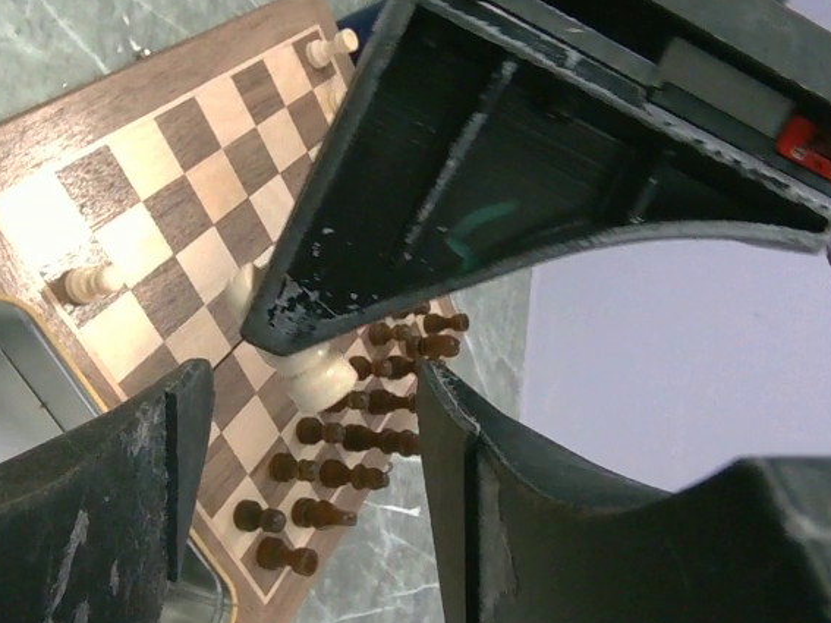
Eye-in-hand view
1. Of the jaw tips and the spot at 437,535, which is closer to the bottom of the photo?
the spot at 437,535
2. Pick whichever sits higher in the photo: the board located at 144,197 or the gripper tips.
the board located at 144,197
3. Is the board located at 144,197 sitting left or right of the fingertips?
left
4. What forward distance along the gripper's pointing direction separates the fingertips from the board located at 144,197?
147mm
